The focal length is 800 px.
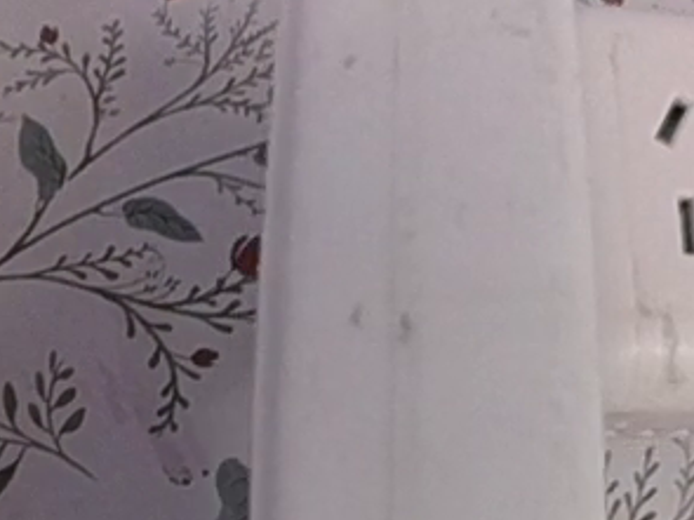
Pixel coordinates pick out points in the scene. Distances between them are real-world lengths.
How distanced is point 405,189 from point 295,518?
29mm

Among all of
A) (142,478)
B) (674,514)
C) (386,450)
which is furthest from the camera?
(674,514)

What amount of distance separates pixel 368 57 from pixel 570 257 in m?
0.03

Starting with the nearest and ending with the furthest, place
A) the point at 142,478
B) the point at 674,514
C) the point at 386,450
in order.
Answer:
the point at 386,450
the point at 142,478
the point at 674,514

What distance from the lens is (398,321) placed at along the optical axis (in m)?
0.06

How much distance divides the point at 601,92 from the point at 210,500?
0.14m

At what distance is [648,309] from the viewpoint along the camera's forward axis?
0.277ft

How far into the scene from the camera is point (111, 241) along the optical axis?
0.21 m

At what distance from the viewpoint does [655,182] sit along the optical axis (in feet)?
0.29

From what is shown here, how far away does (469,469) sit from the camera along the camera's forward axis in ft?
0.20

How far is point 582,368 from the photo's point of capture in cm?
6.4

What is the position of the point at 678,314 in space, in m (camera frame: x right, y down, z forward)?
(0.037, 0.006, 0.084)

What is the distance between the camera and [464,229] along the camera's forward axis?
0.219ft

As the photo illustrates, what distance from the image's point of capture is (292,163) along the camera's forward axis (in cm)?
6.9

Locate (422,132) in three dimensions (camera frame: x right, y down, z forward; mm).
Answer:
(6, -11, 70)

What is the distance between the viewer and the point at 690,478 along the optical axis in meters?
0.21

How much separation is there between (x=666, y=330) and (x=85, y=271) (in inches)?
6.16

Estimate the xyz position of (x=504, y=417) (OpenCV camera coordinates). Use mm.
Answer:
(12, 12, 61)

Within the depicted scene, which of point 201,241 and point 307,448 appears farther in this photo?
point 201,241

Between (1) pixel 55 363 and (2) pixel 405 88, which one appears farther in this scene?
(1) pixel 55 363

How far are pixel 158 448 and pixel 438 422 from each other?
0.14 m
